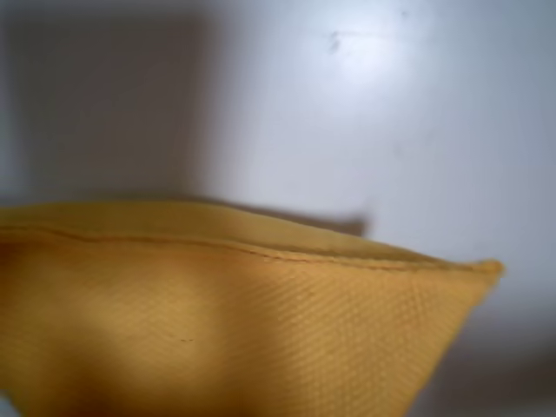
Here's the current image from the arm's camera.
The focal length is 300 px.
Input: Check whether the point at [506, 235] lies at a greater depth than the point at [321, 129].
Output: yes
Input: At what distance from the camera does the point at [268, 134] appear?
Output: 8.8 centimeters
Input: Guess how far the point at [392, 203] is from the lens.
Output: 10.7 centimeters
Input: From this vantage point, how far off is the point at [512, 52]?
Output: 9.3 centimeters
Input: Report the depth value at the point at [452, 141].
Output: 10.1 centimeters
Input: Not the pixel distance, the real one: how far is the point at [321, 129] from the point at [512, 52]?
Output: 6.6 centimeters
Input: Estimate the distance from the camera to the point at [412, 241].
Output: 11.6 centimeters
